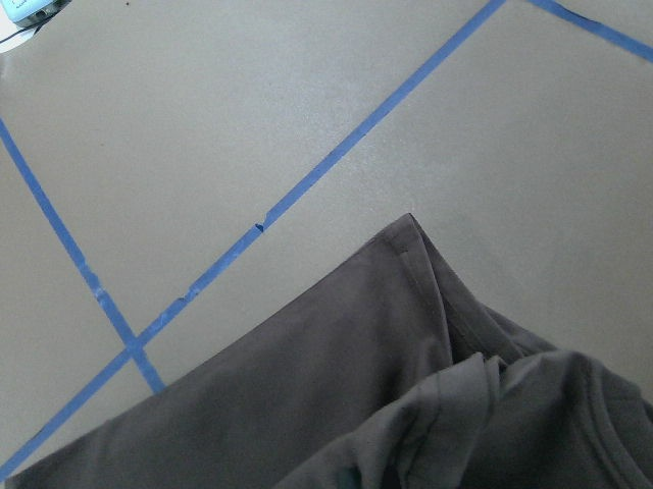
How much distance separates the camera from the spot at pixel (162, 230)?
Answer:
37.6cm.
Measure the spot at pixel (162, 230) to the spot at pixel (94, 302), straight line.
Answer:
About 7.6cm, straight-line.
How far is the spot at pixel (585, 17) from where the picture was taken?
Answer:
33.6cm or so.
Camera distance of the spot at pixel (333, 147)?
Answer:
About 35.8cm.
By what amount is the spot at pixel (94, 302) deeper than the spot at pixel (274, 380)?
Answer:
by 6.8cm
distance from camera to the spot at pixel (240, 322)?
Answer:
Looks like 32.6cm.
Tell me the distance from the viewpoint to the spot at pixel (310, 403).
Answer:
Roughly 29.0cm from the viewpoint.
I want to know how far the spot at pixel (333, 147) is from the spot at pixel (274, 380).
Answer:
approx 17.4cm
